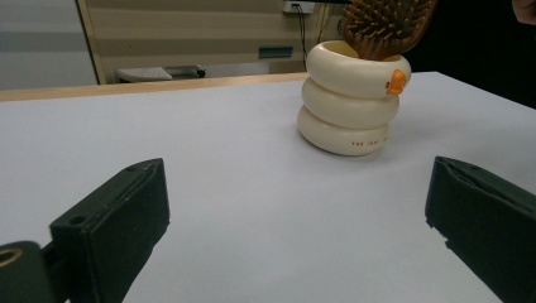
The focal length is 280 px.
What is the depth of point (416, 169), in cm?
28.4
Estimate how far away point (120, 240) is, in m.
0.065
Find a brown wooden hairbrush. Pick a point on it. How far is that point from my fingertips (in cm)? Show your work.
Where the fingertips would meet: at (291, 169), depth ≈ 11.4 cm
Brown wooden hairbrush: at (386, 23), depth ≈ 26.0 cm
Forward = object depth − fingertip depth = 26.0 − 11.4 = 14.6 cm
Right of the fingertips ≈ 10.3 cm
Down from the fingertips ≈ -13.0 cm
Straight-line distance = √(forward² + right² + down²) = √(14.6² + 10.3² + (-13.0)²) = 22.1 cm
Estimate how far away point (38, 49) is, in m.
1.075
